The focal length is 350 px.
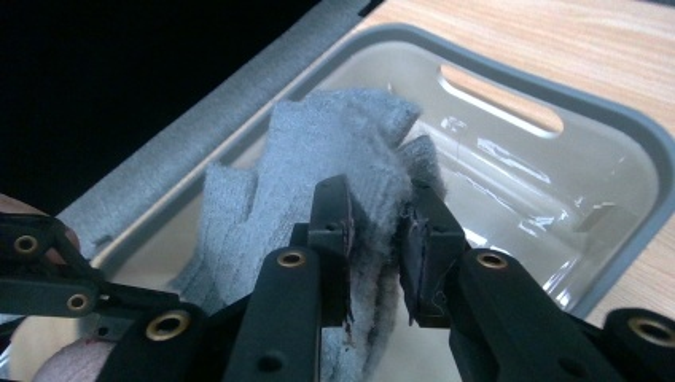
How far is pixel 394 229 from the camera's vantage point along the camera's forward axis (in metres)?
0.09

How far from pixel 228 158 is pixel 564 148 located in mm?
195

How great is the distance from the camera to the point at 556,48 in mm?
284

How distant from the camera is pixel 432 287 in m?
0.08

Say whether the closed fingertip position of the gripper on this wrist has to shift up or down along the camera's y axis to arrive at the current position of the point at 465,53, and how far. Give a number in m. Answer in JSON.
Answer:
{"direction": "up", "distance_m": 0.087}

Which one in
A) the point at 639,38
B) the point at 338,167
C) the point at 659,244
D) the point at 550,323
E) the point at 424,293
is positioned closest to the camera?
the point at 550,323

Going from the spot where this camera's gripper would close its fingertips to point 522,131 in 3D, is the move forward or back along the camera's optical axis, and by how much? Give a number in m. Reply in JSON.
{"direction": "forward", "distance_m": 0.091}

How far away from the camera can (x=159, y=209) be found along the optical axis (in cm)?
21.1

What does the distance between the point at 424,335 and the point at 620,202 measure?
0.12m

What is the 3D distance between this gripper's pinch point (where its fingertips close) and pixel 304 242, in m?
0.04

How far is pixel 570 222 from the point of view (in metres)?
0.21

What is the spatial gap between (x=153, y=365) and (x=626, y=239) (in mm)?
165

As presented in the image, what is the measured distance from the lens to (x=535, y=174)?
8.66 inches

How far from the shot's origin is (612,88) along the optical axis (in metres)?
0.25

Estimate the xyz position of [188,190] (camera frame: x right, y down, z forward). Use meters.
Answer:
(-0.092, -0.001, 0.214)

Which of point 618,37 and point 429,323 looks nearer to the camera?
point 429,323

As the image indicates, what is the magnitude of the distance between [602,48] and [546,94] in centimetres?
16.1

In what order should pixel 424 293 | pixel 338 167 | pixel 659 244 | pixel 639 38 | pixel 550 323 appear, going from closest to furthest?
pixel 550 323, pixel 424 293, pixel 338 167, pixel 659 244, pixel 639 38

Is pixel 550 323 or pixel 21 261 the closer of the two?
pixel 550 323

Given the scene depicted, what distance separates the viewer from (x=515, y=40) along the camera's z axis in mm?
300

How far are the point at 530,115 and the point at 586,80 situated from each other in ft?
0.38

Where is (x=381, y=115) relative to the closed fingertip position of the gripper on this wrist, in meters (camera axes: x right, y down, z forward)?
(0.007, -0.035, 0.009)

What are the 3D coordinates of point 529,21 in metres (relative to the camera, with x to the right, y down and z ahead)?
(0.172, -0.152, 0.306)

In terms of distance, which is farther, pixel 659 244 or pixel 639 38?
pixel 639 38

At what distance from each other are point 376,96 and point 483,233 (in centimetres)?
14.0

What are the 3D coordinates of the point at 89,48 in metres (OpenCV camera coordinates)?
(-0.496, -0.289, 0.690)

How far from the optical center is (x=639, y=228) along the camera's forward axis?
0.13m
